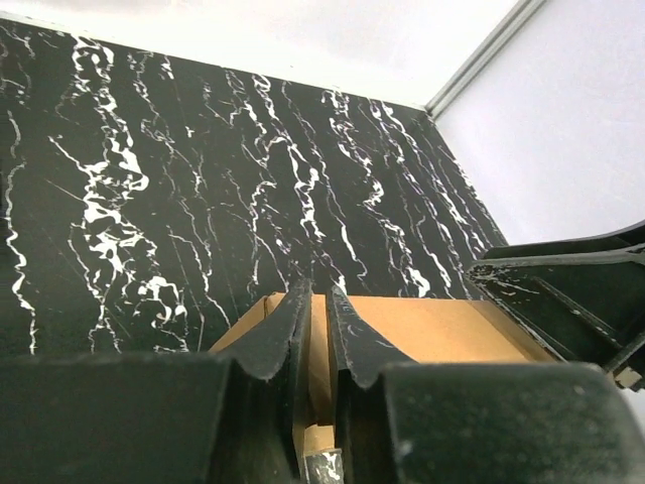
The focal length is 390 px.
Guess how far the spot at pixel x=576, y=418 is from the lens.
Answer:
31 mm
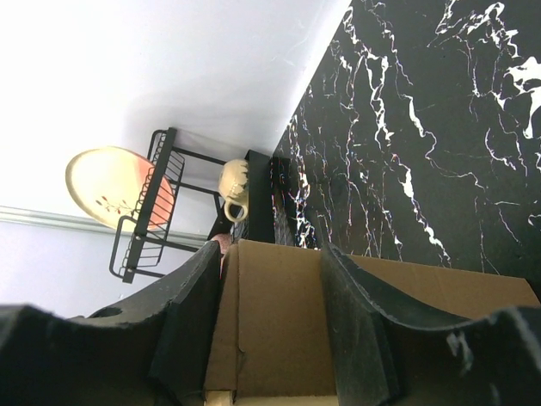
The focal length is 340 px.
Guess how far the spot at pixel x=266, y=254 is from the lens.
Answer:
148 mm
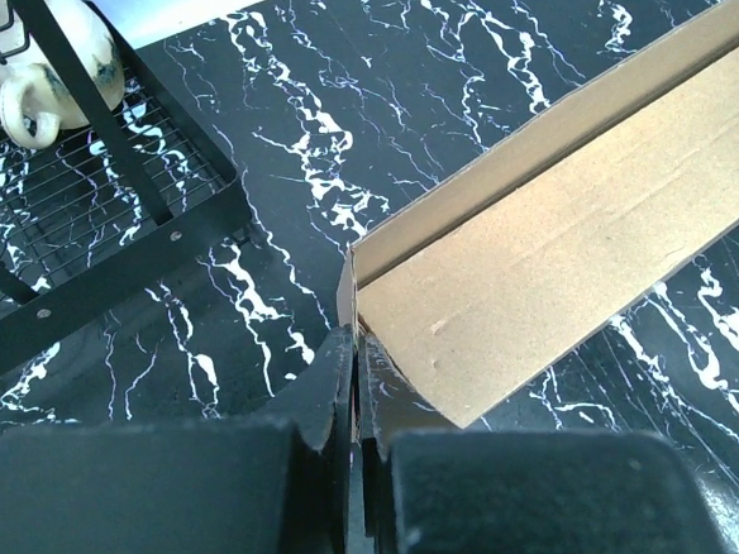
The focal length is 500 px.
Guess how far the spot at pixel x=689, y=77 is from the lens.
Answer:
215 mm
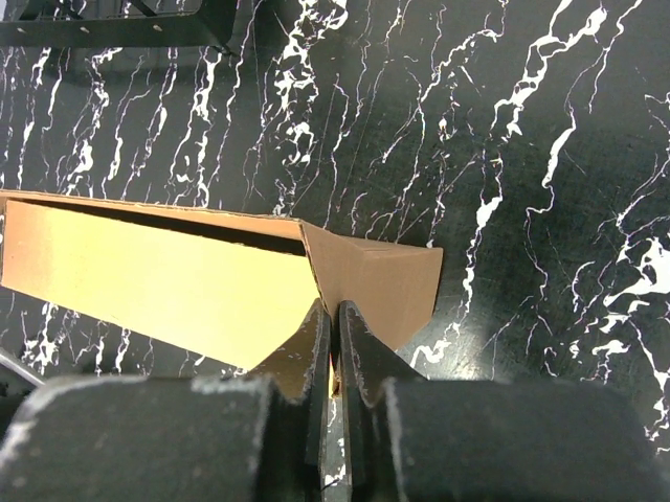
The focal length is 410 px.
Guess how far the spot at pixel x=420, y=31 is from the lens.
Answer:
359 mm
